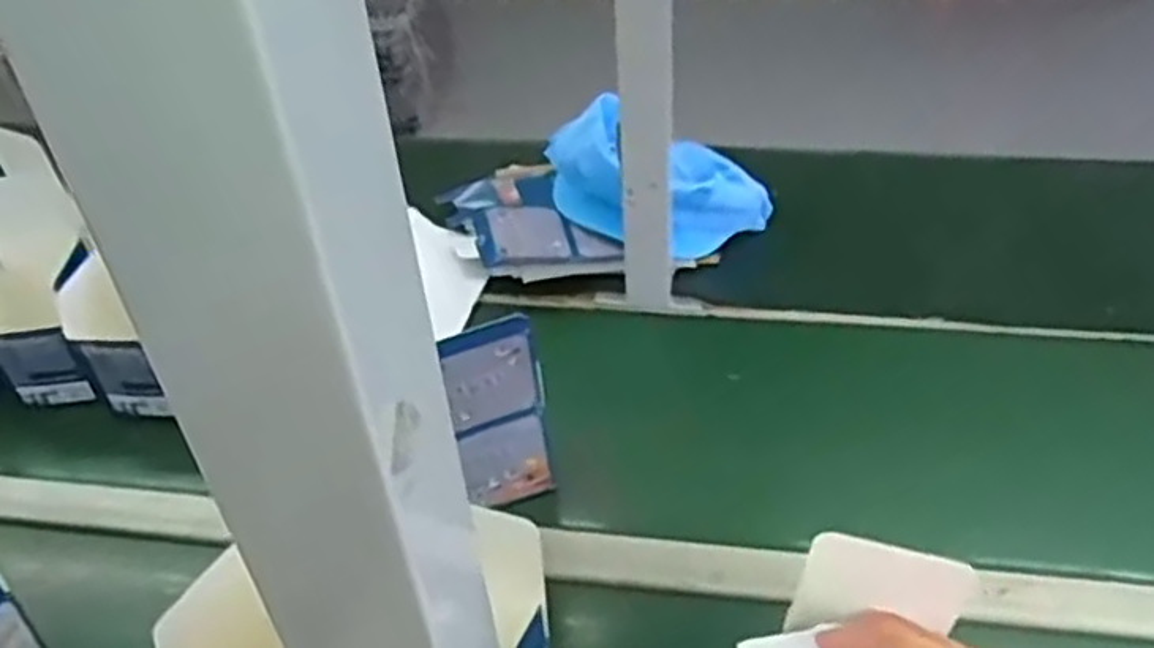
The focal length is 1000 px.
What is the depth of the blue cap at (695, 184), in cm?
96.3
